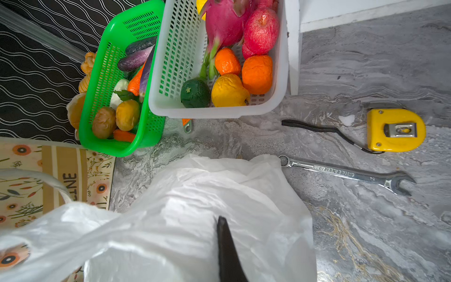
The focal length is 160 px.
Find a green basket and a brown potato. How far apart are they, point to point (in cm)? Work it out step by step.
Green basket: at (137, 24), depth ~ 46.4 cm
Brown potato: at (104, 122), depth ~ 43.6 cm
Offset in the image plane ~ 28.5 cm
Depth offset = 46.4 - 43.6 = 2.8 cm
Straight-line distance = sqrt(offset in the image plane**2 + depth offset**2) = sqrt(28.5**2 + 2.8**2) = 28.6 cm
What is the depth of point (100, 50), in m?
0.47
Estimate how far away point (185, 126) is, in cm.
39.5
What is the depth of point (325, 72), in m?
0.28
